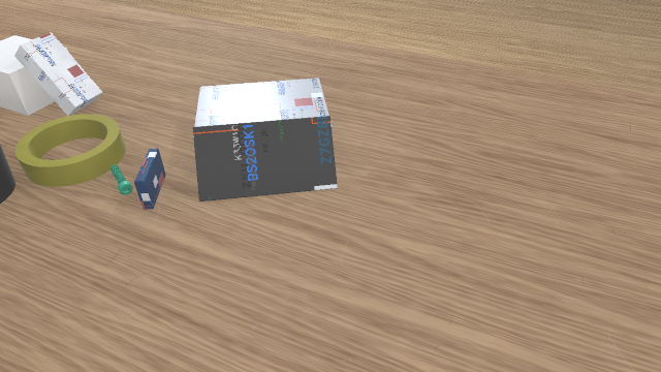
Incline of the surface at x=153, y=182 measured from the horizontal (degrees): 90°
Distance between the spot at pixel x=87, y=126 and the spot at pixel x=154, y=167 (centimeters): 14.0 cm
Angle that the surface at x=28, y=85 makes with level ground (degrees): 90°
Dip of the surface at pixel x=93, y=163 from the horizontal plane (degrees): 90°
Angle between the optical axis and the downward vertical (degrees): 51°
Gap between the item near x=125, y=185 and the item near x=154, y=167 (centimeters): 1.6 cm
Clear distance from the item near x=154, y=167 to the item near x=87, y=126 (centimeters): 5.1 cm
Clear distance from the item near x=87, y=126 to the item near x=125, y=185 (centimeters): 0.8 cm
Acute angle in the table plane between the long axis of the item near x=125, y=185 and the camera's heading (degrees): 34°
